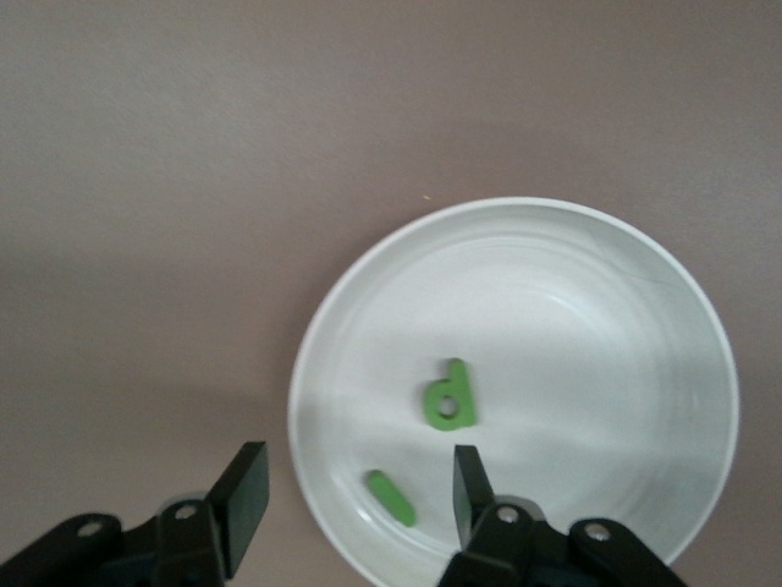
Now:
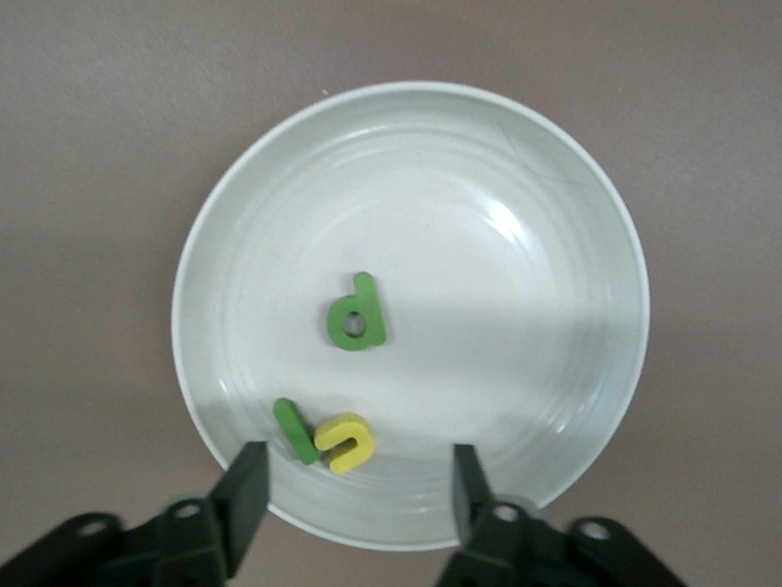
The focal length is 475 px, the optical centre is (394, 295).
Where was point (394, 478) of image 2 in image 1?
hidden
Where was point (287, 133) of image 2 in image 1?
[397, 242]
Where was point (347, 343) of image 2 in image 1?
[440, 423]
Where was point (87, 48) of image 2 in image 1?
[229, 165]
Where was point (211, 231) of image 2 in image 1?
[327, 324]
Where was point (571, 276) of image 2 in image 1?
[656, 367]
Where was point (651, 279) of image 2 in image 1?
[740, 369]
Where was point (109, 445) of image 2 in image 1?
hidden
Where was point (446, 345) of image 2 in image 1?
[532, 427]
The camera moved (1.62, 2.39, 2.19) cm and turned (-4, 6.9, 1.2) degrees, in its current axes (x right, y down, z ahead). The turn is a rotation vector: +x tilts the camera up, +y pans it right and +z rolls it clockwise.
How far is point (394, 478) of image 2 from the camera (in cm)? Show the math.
Same point in image 1: hidden, so can't triangulate
Depth: about 22.5 cm
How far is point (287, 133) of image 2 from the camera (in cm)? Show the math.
Same point in image 1: (397, 242)
Lens distortion: small
With the camera's turn undone = (397, 242) rotated by (4, -6.9, -1.2) degrees = (338, 208)
Shift in y = 208 - 133 = 75 px
Pixels from centre = 208 - 295 = -87 px
Depth = (focal length * move down - pixels from centre * move ahead) / shift = (475 * 2.39 - (-87) * 2.19) / 75 = (1135.25 - (-190.53)) / 75 = 1325.78 / 75 = 17.7 cm
